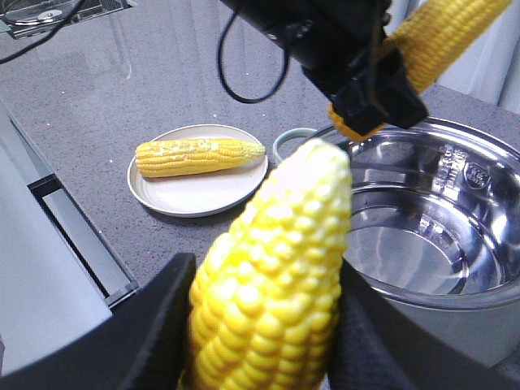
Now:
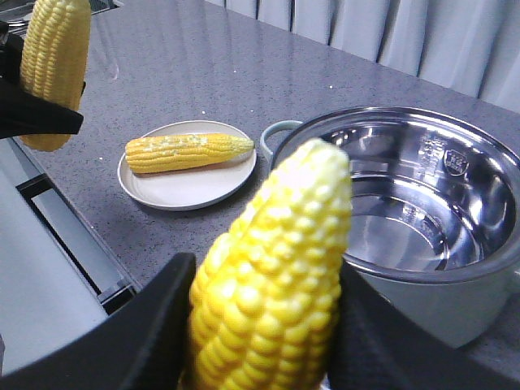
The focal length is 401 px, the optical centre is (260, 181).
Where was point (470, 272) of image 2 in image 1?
[491, 298]
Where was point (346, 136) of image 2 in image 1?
[362, 144]
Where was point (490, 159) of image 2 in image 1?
[514, 174]
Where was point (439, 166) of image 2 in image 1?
[458, 179]
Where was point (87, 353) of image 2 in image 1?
on the gripper
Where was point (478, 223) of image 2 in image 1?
[500, 242]
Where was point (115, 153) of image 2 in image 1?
[125, 156]
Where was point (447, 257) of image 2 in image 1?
[466, 275]
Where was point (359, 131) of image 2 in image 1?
[375, 139]
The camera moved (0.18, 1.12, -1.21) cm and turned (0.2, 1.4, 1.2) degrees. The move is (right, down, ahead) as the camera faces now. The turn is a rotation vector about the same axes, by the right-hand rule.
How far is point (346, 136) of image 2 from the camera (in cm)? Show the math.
In image 1: (362, 144)
Lens distortion: small
Corrected for the turn = (362, 144) rotated by (-0.2, -1.4, -1.2) degrees = (351, 144)
Parallax in y = 144 - 136 = 8 px, too small to triangulate
Depth: about 46.0 cm
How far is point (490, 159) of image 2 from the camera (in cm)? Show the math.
In image 1: (514, 174)
Lens distortion: small
Corrected for the turn = (514, 174) rotated by (-0.2, -1.4, -1.2) degrees = (500, 170)
Parallax in y = 170 - 159 = 11 px
Pixels from centre = 170 - 181 = -11 px
Depth = (focal length * move down - pixels from centre * move ahead) / parallax = (401 * 1.12 - (-11) * (-1.21)) / 11 = (449.12 - 13.31) / 11 = 435.81 / 11 = 39.6 cm
